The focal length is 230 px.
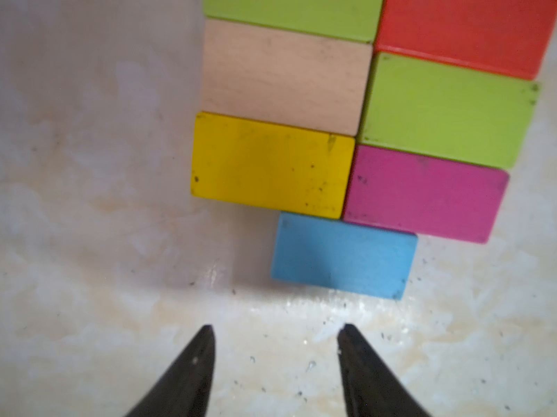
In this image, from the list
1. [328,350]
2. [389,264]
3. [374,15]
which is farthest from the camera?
[328,350]

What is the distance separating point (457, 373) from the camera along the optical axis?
127mm

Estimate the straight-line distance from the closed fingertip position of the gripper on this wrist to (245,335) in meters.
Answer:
0.033

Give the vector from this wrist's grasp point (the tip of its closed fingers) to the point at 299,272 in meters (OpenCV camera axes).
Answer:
(0.010, -0.024, 0.005)

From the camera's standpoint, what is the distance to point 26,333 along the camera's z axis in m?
0.121

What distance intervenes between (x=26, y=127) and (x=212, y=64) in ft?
0.291

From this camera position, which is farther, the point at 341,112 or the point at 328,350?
the point at 328,350

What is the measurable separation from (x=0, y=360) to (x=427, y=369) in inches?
8.95

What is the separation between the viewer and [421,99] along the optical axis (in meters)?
0.086

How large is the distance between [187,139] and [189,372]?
0.266 feet

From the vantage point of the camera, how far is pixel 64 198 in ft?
0.349

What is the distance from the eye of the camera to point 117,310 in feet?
0.389

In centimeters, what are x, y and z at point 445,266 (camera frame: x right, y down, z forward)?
(8.1, 2.6, 11.5)

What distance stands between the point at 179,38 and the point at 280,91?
0.048 metres

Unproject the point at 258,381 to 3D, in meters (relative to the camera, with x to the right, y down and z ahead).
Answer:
(-0.011, 0.087, 0.127)

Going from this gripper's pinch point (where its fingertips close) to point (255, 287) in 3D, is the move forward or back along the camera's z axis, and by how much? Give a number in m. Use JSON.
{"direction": "forward", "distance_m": 0.020}

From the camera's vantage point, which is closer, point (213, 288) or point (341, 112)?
point (341, 112)

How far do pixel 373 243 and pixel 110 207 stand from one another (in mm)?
118

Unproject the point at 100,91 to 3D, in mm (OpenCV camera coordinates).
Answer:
(-75, -46, 97)

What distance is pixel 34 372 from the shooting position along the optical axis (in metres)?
0.126

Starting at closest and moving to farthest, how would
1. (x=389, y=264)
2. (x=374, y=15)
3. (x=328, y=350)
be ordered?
(x=374, y=15), (x=389, y=264), (x=328, y=350)

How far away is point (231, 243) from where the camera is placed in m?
0.111

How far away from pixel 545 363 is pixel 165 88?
0.227 meters

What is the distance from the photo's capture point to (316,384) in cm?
12.8

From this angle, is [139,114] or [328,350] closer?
[139,114]

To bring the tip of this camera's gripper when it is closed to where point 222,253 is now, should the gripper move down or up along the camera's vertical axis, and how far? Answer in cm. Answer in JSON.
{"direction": "up", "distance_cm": 2.9}

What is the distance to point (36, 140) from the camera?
0.332 ft
